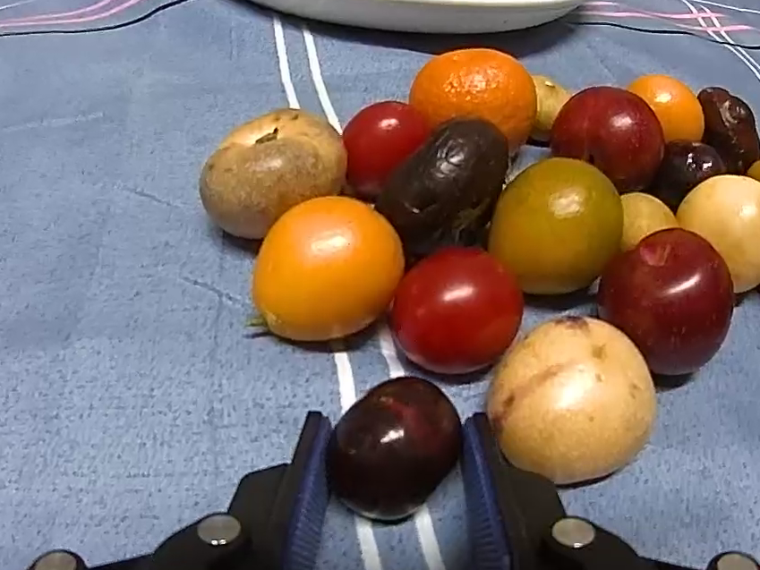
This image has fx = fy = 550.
Operator: If a robot used the dark purple plum near (395, 447)'s position as its estimate of where the pale yellow fruit near (572, 403) is, which way would that estimate be off in the image, left or right?
Robot: Left
Operator: Seen from the camera, is the motion right or left when the hand shifts sideways from where the pale yellow fruit near (572, 403) is to where the dark purple plum near (395, 447) is?
Robot: Left
